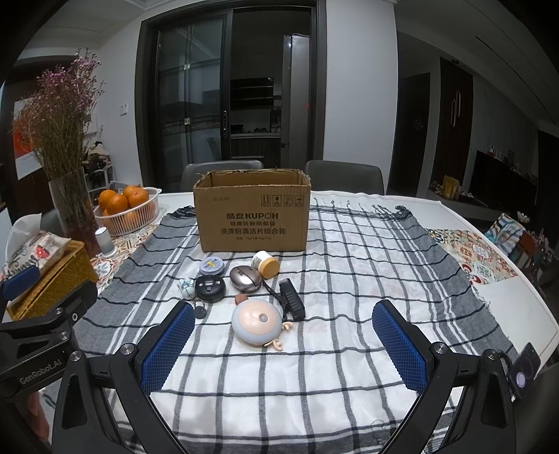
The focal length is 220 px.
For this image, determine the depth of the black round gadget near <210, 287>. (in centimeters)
Around 33.8 centimeters
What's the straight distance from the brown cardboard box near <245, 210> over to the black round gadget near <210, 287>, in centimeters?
Around 16.3 centimeters
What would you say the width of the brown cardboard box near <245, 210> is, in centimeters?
Around 22.7 centimeters
